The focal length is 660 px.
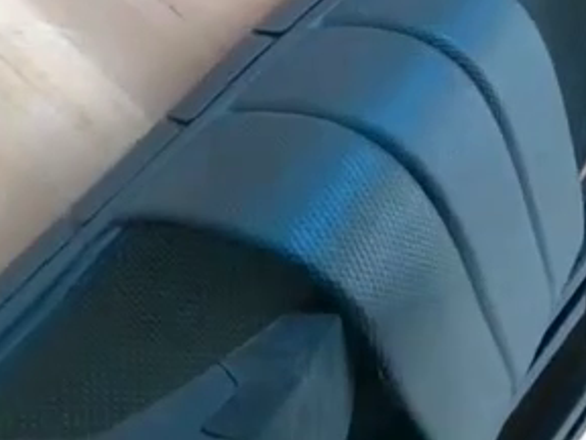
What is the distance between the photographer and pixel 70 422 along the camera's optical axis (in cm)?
13.8

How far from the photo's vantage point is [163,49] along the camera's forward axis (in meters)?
0.139

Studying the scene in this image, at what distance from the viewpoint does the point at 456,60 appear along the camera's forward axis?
0.416ft

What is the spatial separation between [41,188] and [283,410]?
88 mm

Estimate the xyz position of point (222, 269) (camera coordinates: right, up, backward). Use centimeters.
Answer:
(-1.3, -1.0, -13.6)

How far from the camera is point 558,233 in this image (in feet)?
0.508

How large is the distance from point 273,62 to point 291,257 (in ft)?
0.153

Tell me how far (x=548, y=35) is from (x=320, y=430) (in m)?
0.143

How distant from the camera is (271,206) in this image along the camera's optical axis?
4.39 inches

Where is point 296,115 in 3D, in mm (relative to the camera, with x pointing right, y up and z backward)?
(1, 19, -122)

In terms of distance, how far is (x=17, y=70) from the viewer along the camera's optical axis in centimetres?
12.8

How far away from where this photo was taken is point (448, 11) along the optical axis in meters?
0.130

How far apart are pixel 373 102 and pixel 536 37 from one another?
5.0cm

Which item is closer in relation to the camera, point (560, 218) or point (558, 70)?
point (560, 218)

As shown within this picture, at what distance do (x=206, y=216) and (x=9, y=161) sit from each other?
0.043m

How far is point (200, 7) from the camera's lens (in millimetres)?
140

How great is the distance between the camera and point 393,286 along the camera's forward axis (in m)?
0.114

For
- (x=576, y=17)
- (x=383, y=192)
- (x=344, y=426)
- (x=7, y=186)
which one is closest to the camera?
(x=344, y=426)

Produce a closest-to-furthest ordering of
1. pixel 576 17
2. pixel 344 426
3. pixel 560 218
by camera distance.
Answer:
pixel 344 426, pixel 560 218, pixel 576 17

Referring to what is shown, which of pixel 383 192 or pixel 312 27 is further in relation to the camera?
pixel 312 27

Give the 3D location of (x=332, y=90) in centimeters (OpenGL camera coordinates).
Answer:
(0.8, 2.4, -12.2)

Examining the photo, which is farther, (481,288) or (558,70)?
(558,70)

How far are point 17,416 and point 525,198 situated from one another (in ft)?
0.360
